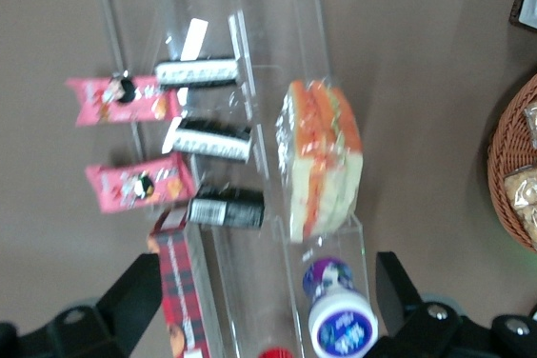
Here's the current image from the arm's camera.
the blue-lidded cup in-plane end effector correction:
right: 46 millimetres / down: 117 millimetres
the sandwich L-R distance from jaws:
right: 29 millimetres
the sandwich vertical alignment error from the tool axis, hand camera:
up: 23 millimetres
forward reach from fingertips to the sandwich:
100 millimetres
